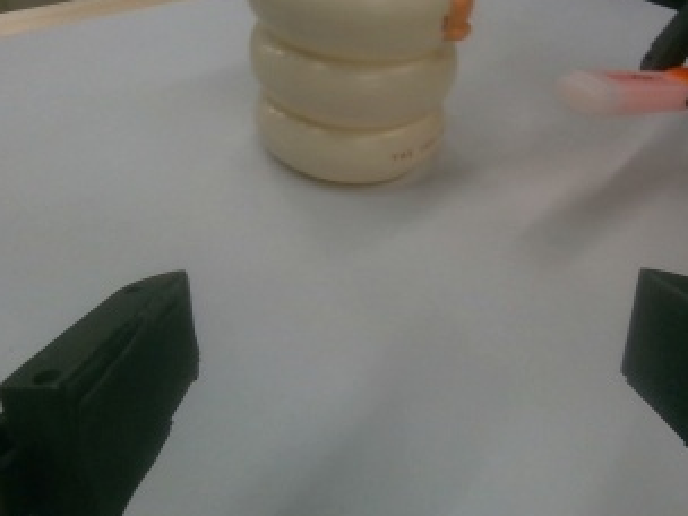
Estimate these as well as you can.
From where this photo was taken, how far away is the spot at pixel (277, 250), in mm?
Roughly 220 mm from the viewpoint.
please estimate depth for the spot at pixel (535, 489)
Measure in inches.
That's 6.1 in.
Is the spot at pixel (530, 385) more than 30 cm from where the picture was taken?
no
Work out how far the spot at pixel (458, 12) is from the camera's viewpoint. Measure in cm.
Roughly 19.9 cm from the viewpoint.
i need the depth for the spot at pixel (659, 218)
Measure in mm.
I'd say 251 mm.
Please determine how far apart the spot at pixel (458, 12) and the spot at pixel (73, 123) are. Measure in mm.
Roughly 213 mm in a straight line.
